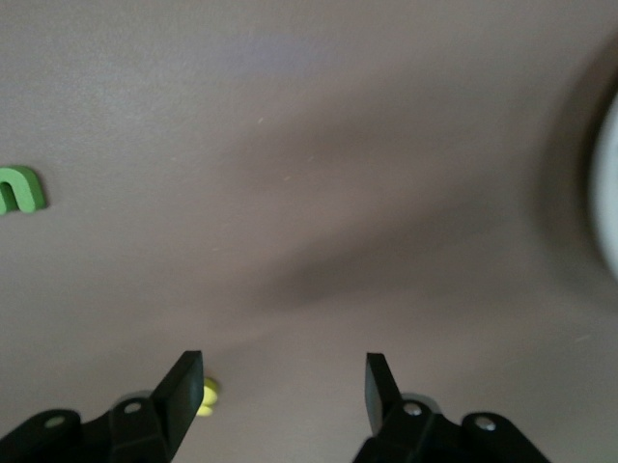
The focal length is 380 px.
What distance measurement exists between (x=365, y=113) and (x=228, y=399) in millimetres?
203

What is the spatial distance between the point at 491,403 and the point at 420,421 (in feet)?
0.654

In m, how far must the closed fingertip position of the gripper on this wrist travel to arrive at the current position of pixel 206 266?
0.086

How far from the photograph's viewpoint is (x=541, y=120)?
202 mm

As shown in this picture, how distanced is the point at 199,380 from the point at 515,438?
0.113 m

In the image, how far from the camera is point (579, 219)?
0.221 metres

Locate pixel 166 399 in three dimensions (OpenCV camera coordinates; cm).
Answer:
(-4.6, 5.3, 11.7)

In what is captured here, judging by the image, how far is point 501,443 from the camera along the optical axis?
95 millimetres

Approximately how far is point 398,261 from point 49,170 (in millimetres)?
201

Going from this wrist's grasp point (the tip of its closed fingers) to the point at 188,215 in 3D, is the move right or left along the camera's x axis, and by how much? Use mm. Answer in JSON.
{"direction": "left", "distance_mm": 58}

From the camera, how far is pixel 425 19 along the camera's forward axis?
184mm

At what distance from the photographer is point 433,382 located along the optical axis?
0.840 feet

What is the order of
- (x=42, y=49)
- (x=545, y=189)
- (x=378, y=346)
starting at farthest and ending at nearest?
(x=378, y=346) → (x=545, y=189) → (x=42, y=49)

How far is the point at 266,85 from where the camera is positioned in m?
0.190

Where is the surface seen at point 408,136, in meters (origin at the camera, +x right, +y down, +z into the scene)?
(0.053, -0.052, 0.202)

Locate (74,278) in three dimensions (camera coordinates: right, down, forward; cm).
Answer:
(-13.9, 2.7, 21.8)

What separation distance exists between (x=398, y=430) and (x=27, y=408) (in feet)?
0.866

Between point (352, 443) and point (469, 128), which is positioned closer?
point (469, 128)

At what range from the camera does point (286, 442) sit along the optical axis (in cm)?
26.6

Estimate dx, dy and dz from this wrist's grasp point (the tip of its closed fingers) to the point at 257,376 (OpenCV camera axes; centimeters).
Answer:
(-2.5, 3.5, 8.3)

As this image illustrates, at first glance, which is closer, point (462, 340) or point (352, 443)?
point (462, 340)

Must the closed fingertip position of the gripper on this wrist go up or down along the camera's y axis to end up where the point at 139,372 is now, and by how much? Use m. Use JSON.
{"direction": "down", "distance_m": 0.031}

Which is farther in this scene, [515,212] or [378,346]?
[378,346]

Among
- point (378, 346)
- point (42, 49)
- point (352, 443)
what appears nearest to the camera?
point (42, 49)

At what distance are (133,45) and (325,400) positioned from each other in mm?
241

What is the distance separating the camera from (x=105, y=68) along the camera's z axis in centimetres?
18.4

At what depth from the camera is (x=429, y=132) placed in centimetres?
20.2
